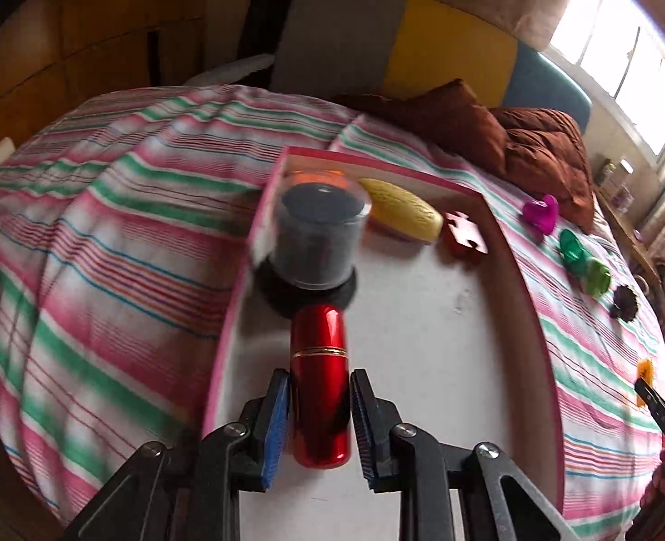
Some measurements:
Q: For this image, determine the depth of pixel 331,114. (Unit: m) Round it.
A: 0.35
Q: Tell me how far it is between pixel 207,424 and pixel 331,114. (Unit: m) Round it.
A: 0.39
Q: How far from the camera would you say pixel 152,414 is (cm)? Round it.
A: 10
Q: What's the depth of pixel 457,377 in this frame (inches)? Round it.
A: 6
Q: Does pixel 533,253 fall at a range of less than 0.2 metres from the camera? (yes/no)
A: no
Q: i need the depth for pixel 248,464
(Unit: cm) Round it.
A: 6
